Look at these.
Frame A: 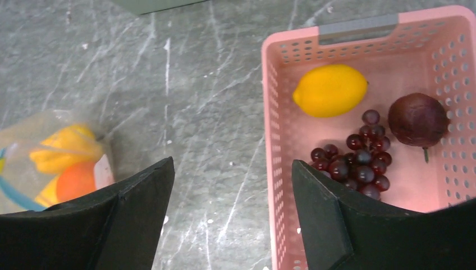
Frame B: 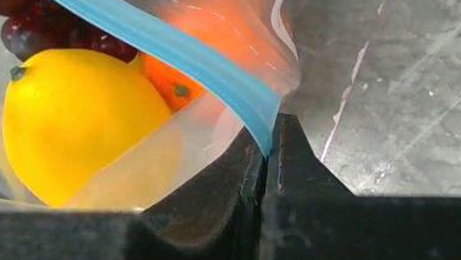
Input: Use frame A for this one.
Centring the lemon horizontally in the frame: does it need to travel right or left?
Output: left
